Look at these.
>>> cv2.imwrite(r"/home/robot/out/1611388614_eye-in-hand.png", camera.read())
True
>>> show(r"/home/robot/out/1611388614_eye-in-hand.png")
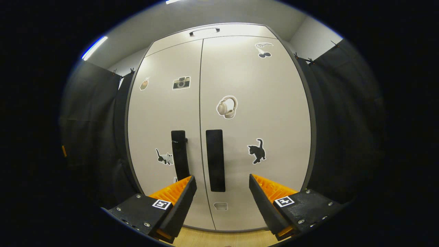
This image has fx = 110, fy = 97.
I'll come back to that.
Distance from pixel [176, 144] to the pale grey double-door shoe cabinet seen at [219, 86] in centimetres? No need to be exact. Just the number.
17
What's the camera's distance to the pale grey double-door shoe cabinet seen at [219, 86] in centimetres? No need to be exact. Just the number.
24
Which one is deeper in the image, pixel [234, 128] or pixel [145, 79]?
pixel [145, 79]
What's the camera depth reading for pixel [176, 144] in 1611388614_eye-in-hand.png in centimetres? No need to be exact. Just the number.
18
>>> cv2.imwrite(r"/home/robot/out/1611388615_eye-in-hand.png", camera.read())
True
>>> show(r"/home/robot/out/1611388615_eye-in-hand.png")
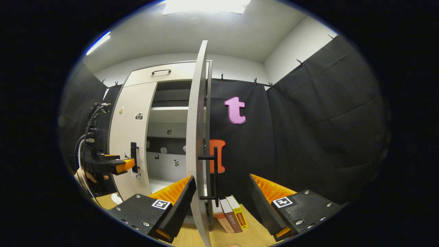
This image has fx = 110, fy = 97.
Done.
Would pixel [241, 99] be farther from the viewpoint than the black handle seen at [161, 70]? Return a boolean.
True
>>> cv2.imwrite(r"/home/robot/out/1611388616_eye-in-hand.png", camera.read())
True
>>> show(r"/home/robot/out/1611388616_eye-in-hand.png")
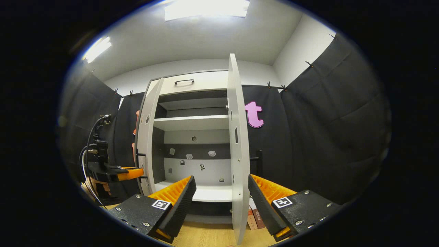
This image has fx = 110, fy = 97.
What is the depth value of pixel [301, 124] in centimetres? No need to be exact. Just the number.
73
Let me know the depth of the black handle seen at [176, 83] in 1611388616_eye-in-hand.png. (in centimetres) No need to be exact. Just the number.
45
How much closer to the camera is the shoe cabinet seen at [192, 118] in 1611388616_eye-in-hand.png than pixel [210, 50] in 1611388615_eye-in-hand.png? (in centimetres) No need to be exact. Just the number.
99
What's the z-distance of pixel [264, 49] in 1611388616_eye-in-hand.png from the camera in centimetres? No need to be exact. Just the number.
131
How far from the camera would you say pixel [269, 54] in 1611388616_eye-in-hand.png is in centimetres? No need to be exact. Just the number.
140
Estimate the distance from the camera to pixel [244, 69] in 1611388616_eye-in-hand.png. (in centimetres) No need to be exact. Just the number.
157
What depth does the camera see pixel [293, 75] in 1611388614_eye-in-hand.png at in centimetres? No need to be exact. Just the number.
21
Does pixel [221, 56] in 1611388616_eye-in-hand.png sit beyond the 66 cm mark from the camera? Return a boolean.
True
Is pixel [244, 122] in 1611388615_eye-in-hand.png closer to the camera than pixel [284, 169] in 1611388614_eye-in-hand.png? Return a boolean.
False
